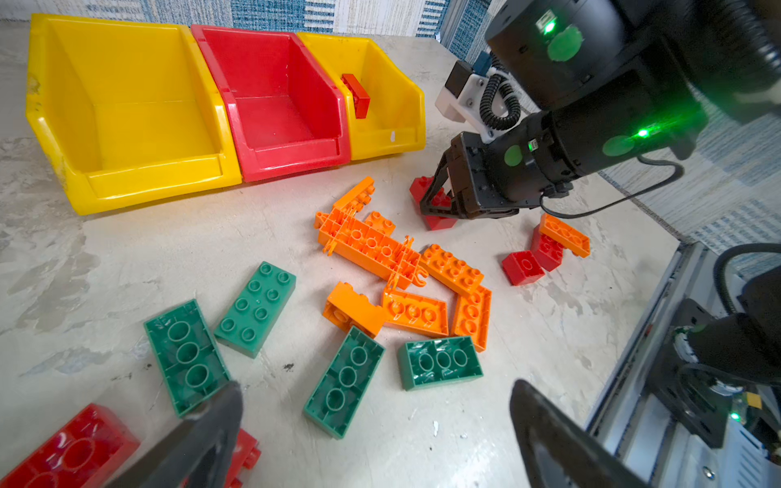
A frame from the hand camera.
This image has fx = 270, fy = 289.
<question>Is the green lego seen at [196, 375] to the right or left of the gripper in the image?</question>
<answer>left</answer>
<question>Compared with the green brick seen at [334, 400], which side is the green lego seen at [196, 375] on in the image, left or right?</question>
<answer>left</answer>
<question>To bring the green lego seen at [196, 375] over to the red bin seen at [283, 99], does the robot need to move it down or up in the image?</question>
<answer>up</answer>
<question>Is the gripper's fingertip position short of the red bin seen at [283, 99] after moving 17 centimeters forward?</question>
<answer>yes</answer>
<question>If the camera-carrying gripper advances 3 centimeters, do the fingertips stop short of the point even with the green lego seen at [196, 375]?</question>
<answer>yes</answer>
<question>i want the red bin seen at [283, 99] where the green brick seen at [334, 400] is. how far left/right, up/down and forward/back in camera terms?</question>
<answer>10.4 centimeters right, 29.5 centimeters down, 20.3 centimeters back</answer>
